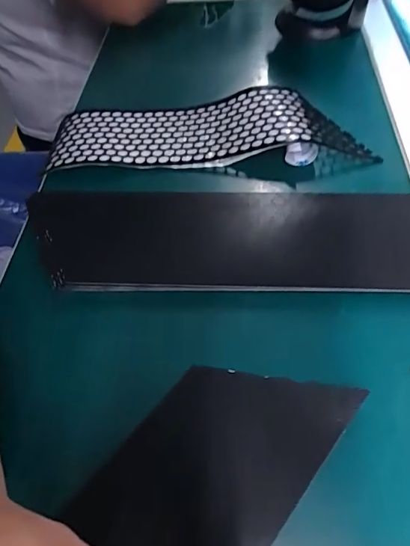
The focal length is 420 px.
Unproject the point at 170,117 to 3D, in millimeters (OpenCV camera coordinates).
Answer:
(-36, -165, 442)

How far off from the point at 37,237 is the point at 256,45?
1.187 feet

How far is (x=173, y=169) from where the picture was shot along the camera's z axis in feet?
1.317

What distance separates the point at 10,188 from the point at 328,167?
0.594 m

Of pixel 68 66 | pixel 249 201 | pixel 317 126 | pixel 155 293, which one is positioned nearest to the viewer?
pixel 155 293

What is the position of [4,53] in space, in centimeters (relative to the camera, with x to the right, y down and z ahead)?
(-35.2, -38.4, 72.9)

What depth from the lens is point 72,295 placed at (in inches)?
12.55

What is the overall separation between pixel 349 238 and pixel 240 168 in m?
0.124

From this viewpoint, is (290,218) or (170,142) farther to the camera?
(170,142)

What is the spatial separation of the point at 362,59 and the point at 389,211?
278 mm

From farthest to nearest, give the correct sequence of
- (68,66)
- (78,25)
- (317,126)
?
(68,66), (78,25), (317,126)

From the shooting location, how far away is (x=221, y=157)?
396 mm

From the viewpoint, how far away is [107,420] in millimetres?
331

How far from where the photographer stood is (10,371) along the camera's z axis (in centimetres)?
32.6

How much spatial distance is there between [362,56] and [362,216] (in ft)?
0.937

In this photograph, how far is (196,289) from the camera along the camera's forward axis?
0.315 metres

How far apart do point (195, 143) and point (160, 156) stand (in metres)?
0.038

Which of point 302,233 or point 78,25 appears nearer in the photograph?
point 302,233

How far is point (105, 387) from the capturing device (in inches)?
12.96

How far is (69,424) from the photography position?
1.076 ft

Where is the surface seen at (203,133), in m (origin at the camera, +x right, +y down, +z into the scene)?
(-0.001, -0.142, 0.423)

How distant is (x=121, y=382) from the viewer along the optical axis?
328mm

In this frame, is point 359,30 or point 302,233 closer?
point 302,233
